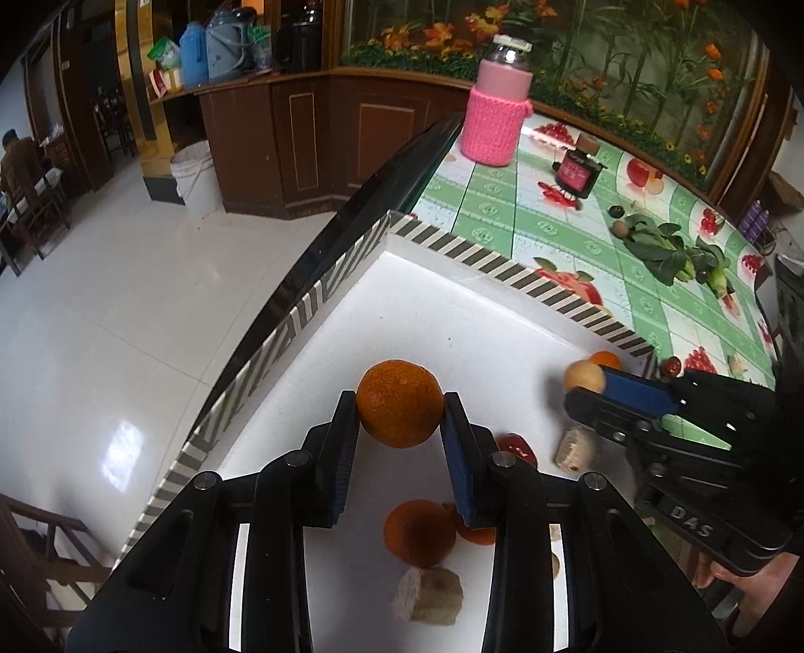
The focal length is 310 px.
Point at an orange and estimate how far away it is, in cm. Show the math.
Location: (401, 410)
Edges: (358, 387), (440, 420)
Span in the image = sqrt((440 - 358)**2 + (420 - 387)**2) = 88 px
Actual span ~ 3.1 cm
Depth = focal length * actual span / span in the image = 310 * 3.1 / 88 = 10.9 cm
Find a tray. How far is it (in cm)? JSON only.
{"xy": [518, 282], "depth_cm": 19.8}
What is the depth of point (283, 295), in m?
0.203
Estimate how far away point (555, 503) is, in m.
0.062
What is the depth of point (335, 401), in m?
0.159
